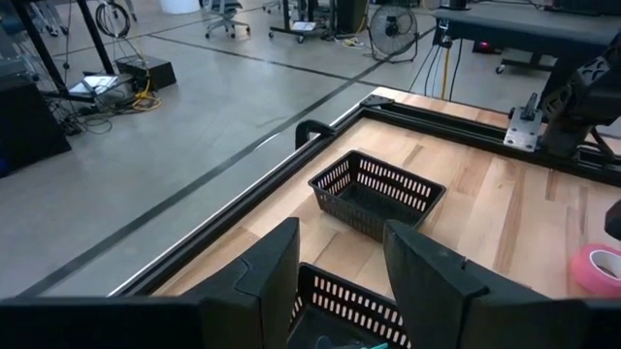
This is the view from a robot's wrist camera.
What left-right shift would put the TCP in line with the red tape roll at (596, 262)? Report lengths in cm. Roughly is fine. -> Right by 34 centimeters
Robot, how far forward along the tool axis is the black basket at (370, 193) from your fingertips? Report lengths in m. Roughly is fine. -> 0.36 meters
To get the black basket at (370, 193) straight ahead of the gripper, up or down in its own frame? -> Down
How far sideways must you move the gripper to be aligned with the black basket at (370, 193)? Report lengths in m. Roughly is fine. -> Right by 0.08 meters
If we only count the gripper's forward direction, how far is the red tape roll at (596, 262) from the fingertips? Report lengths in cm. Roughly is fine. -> 23 centimeters
